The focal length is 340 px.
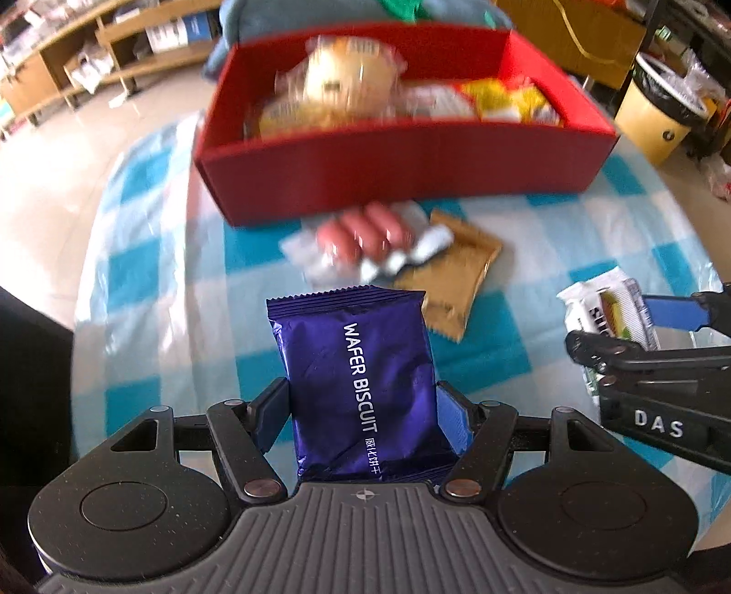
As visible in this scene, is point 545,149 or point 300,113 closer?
point 545,149

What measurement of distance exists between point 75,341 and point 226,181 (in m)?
0.184

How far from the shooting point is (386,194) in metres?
0.213

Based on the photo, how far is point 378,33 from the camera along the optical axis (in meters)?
0.241

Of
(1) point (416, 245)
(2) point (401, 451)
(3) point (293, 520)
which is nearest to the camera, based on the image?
(3) point (293, 520)

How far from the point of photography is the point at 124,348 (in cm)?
19.2

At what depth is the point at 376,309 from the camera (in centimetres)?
15.1

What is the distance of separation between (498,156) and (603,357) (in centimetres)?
13.6

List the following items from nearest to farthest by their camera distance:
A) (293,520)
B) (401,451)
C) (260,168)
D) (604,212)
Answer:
1. (293,520)
2. (401,451)
3. (260,168)
4. (604,212)

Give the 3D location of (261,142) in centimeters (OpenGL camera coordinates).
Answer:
(-5.5, 8.8, -16.0)

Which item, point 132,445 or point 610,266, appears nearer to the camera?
point 132,445

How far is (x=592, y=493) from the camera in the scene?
0.164 ft

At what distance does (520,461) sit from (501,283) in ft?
0.354

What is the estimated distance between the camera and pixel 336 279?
199mm

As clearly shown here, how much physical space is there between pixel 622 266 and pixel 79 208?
997mm

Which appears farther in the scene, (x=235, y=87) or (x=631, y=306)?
(x=235, y=87)

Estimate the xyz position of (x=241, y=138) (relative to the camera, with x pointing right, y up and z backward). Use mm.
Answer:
(-95, 130, -227)

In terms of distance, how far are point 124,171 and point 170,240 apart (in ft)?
0.437

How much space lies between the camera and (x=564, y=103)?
211 mm

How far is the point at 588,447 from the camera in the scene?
7.2cm

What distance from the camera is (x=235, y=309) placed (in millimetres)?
199

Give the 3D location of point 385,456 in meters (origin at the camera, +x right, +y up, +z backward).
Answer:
(0.009, -0.062, -0.134)

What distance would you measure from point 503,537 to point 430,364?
10.1cm
